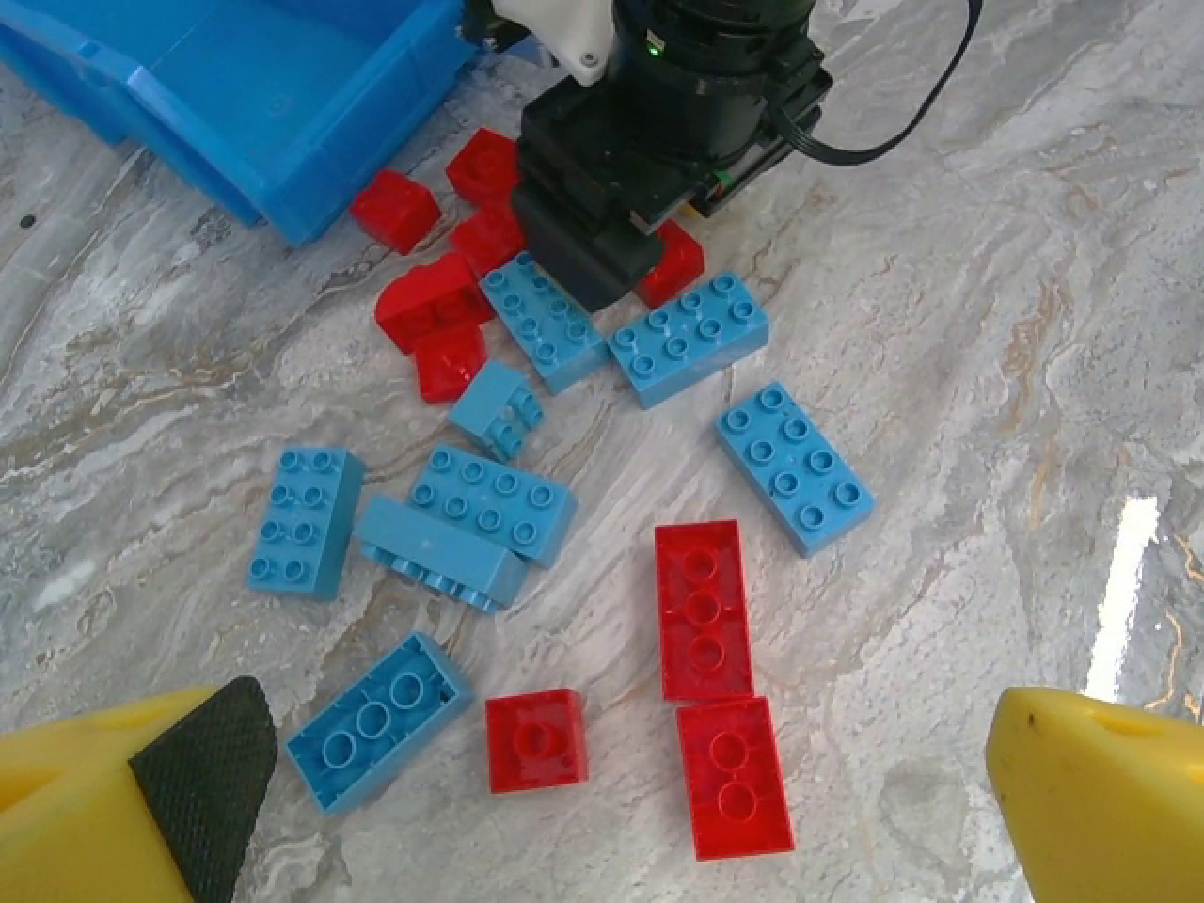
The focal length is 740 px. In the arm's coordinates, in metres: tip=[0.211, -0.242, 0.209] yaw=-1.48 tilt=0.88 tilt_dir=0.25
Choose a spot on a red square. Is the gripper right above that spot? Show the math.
Red square: at (537, 740)
Going straight down, the gripper lands at: (720, 763)
Error right in the image ≈ -0.065 m
Error up in the image ≈ 0.008 m
Image right, in the arm's axes = (cos(yaw), sin(yaw)) = (cos(-1.48), sin(-1.48)) = (0.091, -0.996)
Image up, in the arm's axes = (-sin(yaw), cos(yaw)) = (0.996, 0.091)
Move = error right * image right + error up * image up = -0.065 * (0.091, -0.996) + 0.008 * (0.996, 0.091) = (0.002, 0.065) m
Target = tip + move = (0.211, -0.242) + (0.002, 0.065) = (0.213, -0.177) m
Length of the move = sqrt(0.002^2 + 0.065^2) = 0.065 m
Lined up (within 0.02 m)? 0.065 >= 0.02, so no
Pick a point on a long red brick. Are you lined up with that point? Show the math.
Long red brick: at (706, 606)
Going straight down, the gripper lands at: (720, 763)
Error right in the image ≈ -0.002 m
Error up in the image ≈ 0.053 m
Image right, in the arm's axes = (cos(yaw), sin(yaw)) = (cos(-1.48), sin(-1.48)) = (0.091, -0.996)
Image up, in the arm's axes = (-sin(yaw), cos(yaw)) = (0.996, 0.091)
Move = error right * image right + error up * image up = -0.002 * (0.091, -0.996) + 0.053 * (0.996, 0.091) = (0.053, 0.007) m
Target = tip + move = (0.211, -0.242) + (0.053, 0.007) = (0.264, -0.235) m
Length of the move = sqrt(0.053^2 + 0.007^2) = 0.053 m
Lined up (within 0.02 m)? 0.053 >= 0.02, so no
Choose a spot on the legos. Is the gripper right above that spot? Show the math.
Legos: at (493, 497)
Going straight down, the gripper lands at: (720, 763)
Error right in the image ≈ -0.085 m
Error up in the image ≈ 0.100 m
Image right, in the arm's axes = (cos(yaw), sin(yaw)) = (cos(-1.48), sin(-1.48)) = (0.091, -0.996)
Image up, in the arm's axes = (-sin(yaw), cos(yaw)) = (0.996, 0.091)
Move = error right * image right + error up * image up = -0.085 * (0.091, -0.996) + 0.100 * (0.996, 0.091) = (0.092, 0.094) m
Target = tip + move = (0.211, -0.242) + (0.092, 0.094) = (0.303, -0.148) m
Length of the move = sqrt(0.092^2 + 0.094^2) = 0.132 m
Lined up (within 0.02 m)? 0.132 >= 0.02, so no
